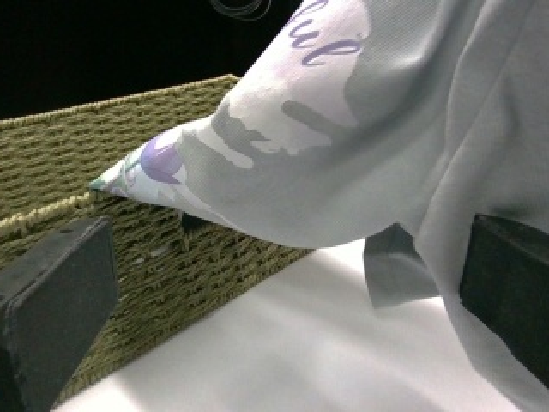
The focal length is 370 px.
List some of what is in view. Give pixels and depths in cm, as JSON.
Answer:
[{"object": "basket wall", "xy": [4, 181], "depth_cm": 37.3}, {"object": "hanging cloth", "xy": [424, 121], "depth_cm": 10.7}]

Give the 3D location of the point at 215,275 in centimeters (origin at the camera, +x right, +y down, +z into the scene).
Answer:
(-4.3, 5.0, 26.9)

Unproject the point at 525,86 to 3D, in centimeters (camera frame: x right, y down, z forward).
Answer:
(6.0, -2.9, 9.2)

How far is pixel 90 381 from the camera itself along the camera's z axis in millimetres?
228

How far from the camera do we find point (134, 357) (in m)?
0.246

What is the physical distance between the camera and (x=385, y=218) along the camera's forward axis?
0.348ft

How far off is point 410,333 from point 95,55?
3.523ft

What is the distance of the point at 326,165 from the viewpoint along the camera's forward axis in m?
0.116

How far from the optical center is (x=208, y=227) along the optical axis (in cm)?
25.1

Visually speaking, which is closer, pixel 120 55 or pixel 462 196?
pixel 462 196

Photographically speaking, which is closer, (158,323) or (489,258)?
(489,258)

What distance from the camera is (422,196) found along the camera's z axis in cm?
9.9

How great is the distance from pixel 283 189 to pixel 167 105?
0.390 meters

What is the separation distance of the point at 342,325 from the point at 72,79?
3.335ft

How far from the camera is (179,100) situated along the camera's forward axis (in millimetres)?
473

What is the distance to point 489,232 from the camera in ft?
0.275

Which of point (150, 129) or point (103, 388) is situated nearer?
point (103, 388)
